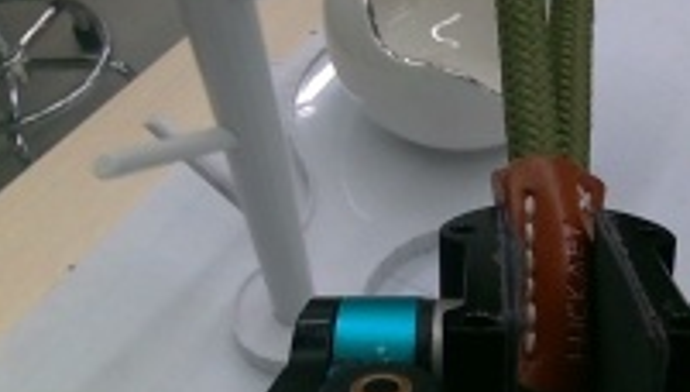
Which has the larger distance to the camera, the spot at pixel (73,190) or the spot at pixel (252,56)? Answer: The spot at pixel (73,190).
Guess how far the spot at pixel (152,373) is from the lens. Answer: 34.5 centimetres.
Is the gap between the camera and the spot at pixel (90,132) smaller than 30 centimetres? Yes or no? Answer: No.
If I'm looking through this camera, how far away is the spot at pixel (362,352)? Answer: 8.4 centimetres.
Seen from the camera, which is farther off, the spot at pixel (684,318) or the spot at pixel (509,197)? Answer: The spot at pixel (509,197).
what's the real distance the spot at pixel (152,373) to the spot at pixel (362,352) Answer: 28.2 centimetres.
